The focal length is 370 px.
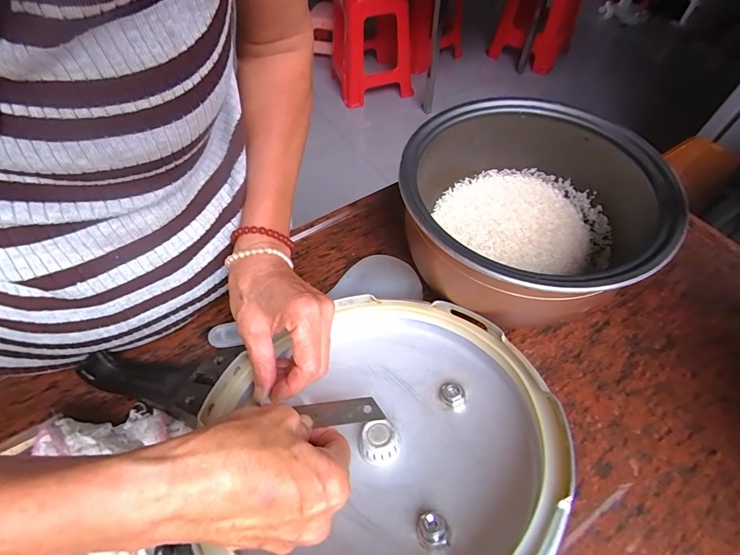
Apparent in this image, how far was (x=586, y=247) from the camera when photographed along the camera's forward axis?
350mm

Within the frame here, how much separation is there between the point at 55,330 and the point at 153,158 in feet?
0.487

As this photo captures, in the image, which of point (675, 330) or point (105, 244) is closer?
point (105, 244)

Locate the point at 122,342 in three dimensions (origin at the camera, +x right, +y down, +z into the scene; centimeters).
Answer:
(-19.5, 5.1, 29.2)

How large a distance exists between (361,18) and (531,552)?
1863 millimetres

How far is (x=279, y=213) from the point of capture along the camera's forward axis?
305 millimetres

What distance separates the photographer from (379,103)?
1.767 m

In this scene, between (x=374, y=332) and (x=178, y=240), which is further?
(x=374, y=332)

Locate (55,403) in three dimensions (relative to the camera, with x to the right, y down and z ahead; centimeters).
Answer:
(-25.6, 10.2, 30.1)

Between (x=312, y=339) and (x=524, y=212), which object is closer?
(x=312, y=339)

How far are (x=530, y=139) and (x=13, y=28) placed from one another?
14.13 inches

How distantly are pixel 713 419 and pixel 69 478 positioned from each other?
0.398 meters

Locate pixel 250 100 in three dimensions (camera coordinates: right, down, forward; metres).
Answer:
(-0.098, -0.145, 0.304)

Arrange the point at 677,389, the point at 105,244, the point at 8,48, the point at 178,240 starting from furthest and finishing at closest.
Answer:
the point at 677,389 > the point at 178,240 > the point at 105,244 > the point at 8,48

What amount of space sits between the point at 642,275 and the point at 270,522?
0.241 metres

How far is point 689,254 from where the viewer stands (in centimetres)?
37.1

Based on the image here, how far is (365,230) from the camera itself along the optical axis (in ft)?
1.299

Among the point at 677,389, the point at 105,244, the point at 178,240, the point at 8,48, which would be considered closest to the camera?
the point at 8,48

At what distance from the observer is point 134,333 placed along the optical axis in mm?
293

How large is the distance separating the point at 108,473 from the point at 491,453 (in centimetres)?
20.4

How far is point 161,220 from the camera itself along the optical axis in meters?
0.252

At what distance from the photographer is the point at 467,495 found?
22.0cm

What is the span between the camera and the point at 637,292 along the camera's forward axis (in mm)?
351
